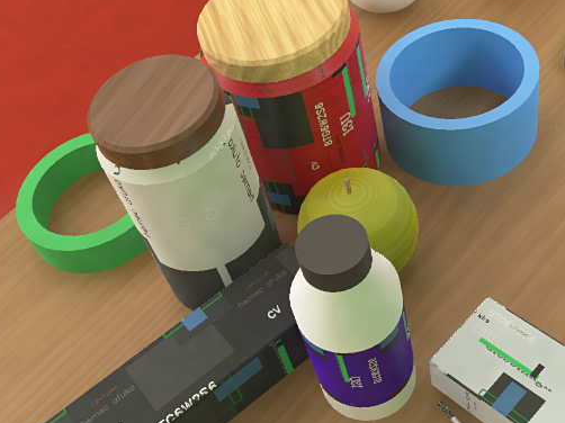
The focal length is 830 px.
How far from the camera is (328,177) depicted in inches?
17.31

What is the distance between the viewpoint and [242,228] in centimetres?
41.4

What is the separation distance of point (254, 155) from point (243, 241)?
60mm

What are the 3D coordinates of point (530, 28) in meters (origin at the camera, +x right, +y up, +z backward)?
(0.166, 0.122, -0.555)

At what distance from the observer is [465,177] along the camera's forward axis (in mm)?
479

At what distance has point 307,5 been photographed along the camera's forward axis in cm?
42.2

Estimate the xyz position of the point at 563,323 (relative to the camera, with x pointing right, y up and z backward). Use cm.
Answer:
(14.1, -5.6, -41.9)

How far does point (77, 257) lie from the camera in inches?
19.31

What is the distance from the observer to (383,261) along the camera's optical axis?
1.168 feet

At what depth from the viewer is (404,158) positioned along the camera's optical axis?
491mm

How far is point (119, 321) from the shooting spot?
47.7 centimetres

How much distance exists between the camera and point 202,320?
0.42 m

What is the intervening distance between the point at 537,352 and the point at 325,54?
0.17m

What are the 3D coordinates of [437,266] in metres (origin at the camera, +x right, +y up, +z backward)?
(0.085, -0.030, -0.455)

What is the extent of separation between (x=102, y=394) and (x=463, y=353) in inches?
6.88
